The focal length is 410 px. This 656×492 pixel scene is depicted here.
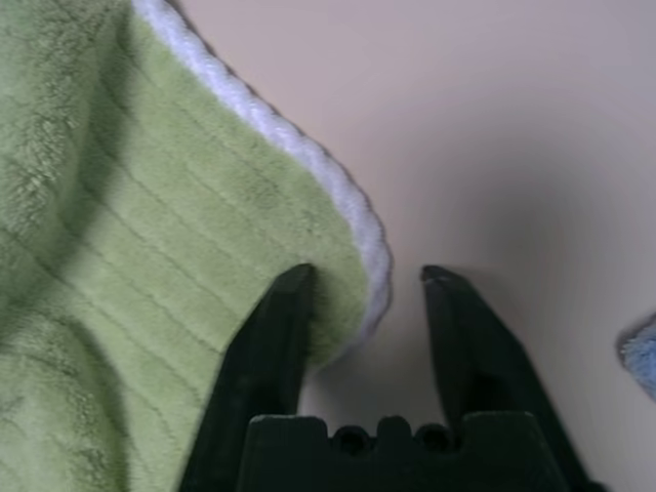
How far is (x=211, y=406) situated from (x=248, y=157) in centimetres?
8.9

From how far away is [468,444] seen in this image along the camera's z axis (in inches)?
2.41

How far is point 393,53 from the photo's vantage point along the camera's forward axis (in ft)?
0.479

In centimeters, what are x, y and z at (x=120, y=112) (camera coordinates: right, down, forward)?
(-7.3, -5.0, 14.4)

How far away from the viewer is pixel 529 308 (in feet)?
0.477

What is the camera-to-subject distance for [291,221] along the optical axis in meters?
0.139

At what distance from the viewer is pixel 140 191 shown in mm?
137

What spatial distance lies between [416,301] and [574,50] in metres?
0.109

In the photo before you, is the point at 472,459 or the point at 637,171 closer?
the point at 472,459

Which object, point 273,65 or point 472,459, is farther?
point 273,65

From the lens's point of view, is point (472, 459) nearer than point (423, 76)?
Yes

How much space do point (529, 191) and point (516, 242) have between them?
19 millimetres

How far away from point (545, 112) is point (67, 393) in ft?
0.648

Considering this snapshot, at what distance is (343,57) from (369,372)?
115 mm

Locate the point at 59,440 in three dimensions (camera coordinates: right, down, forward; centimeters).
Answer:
(-9.1, 6.6, 13.9)

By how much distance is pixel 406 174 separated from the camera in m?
0.145

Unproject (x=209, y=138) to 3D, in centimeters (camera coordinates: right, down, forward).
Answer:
(-3.9, -3.9, 14.1)

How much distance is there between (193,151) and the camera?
0.141m

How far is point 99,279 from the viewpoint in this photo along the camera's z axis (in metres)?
0.140

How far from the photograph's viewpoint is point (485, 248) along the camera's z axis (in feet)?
0.477
